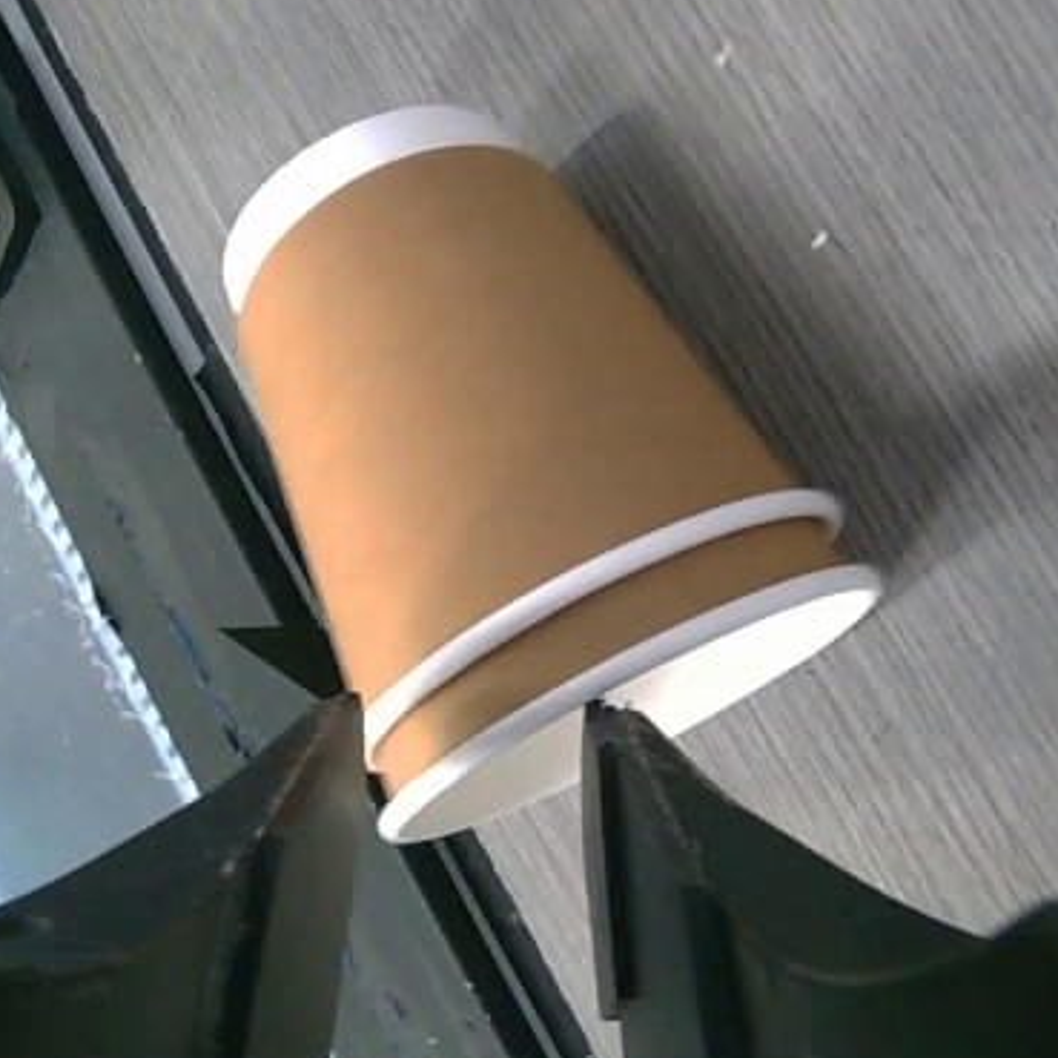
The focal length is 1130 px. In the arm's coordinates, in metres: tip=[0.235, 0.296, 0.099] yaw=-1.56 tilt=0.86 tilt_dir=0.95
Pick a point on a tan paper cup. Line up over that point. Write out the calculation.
Tan paper cup: pixel (551, 523)
Spot straight below the gripper: (473, 730)
Offset right in the image ~ -0.001 m
Offset up in the image ~ 0.025 m
Image right, in the arm's axes = (cos(yaw), sin(yaw)) = (cos(-1.56), sin(-1.56)) = (0.011, -1.000)
Image up, in the arm's axes = (-sin(yaw), cos(yaw)) = (1.000, 0.011)
Move = offset right * image right + offset up * image up = -0.001 * (0.011, -1.000) + 0.025 * (1.000, 0.011) = (0.025, 0.001) m
Target = tip + move = (0.235, 0.296) + (0.025, 0.001) = (0.260, 0.297) m
Length of the move = sqrt(0.025**2 + 0.001**2) = 0.025 m
Lined up before the move (within 0.02 m)? 0.025 >= 0.02, so no
